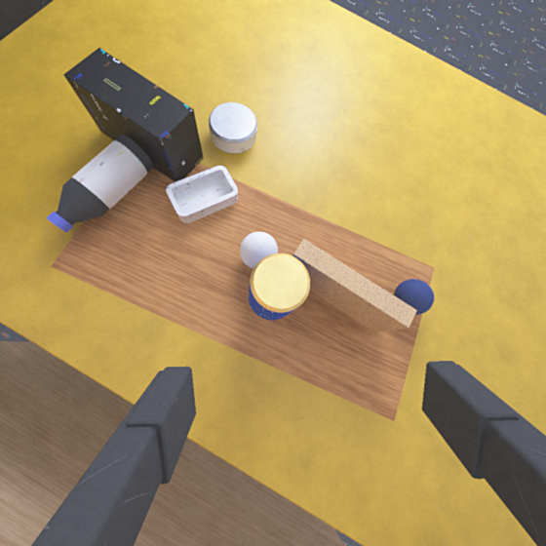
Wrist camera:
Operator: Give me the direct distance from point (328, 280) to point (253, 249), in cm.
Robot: 11.5 cm
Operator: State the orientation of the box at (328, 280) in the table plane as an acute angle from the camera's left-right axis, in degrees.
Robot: 32°
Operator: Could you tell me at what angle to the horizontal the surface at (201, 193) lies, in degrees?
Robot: 0°
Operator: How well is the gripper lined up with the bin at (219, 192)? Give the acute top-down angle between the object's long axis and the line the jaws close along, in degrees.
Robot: 27°
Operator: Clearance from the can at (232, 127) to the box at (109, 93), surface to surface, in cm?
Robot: 3.2 cm
